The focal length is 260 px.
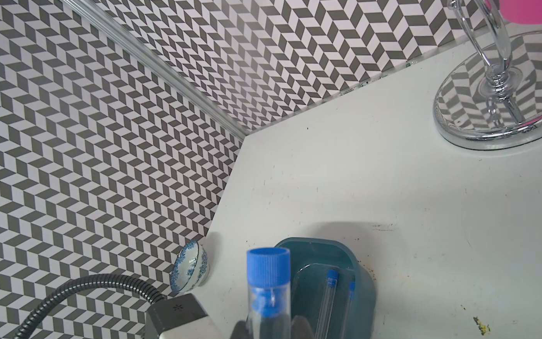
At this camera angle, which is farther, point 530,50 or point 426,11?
point 426,11

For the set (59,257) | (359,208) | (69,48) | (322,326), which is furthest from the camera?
(69,48)

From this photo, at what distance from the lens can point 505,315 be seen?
237 mm

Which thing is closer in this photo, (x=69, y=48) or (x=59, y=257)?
(x=59, y=257)

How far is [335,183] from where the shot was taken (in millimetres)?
458

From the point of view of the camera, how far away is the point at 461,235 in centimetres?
29.2

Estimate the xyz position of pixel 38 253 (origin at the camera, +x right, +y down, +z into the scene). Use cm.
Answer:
(-48.0, 16.1, 49.4)

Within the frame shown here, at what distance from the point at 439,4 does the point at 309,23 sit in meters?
0.196

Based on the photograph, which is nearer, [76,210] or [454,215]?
[454,215]

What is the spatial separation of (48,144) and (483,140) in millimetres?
753

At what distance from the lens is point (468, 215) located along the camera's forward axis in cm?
29.7

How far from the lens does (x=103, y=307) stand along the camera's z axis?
0.556 meters

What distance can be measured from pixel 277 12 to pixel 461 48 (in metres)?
0.301

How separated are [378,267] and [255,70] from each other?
481mm

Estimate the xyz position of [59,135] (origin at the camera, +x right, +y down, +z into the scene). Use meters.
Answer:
(-0.468, -0.069, 0.546)

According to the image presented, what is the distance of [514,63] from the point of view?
325mm

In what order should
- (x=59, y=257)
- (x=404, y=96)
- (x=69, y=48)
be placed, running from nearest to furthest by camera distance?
1. (x=404, y=96)
2. (x=59, y=257)
3. (x=69, y=48)

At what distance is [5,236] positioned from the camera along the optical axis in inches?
18.35

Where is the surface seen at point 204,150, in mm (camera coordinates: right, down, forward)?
(-200, -51, 776)

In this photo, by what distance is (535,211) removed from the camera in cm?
26.0

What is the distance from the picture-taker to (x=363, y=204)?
1.299ft

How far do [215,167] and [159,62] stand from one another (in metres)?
0.312

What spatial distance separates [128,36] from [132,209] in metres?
0.412
